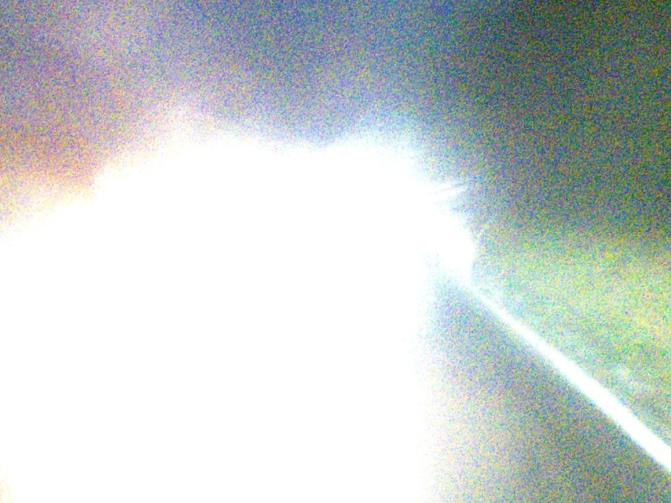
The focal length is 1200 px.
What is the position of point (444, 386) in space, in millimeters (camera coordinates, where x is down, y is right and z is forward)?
(1168, 990, 10874)

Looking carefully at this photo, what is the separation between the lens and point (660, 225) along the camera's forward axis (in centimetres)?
2293

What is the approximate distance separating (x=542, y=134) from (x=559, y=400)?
122ft

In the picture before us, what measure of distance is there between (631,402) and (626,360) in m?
3.13

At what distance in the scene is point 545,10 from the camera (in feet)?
196

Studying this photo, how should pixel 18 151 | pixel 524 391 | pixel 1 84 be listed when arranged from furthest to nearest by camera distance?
1. pixel 18 151
2. pixel 1 84
3. pixel 524 391

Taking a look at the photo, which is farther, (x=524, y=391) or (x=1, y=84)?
(x=1, y=84)

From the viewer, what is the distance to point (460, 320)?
17976 millimetres

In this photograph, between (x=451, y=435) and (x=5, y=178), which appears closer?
(x=451, y=435)

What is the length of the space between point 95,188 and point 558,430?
765 inches

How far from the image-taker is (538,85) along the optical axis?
61773 mm

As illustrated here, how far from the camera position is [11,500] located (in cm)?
659

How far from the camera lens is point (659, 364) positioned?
486 inches

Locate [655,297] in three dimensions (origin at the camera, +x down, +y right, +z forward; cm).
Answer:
(70, 510, 1880)

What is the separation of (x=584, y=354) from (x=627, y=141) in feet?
51.9

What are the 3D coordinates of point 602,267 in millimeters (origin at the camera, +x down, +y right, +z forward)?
(327, 5524, 24477)

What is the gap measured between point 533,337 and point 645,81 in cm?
1289

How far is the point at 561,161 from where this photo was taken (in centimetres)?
4058

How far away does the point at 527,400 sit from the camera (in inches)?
402

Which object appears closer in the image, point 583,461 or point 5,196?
point 583,461

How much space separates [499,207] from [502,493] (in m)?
52.4

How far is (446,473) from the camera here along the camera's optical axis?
7.27 metres

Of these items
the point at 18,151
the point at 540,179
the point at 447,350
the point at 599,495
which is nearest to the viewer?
the point at 599,495
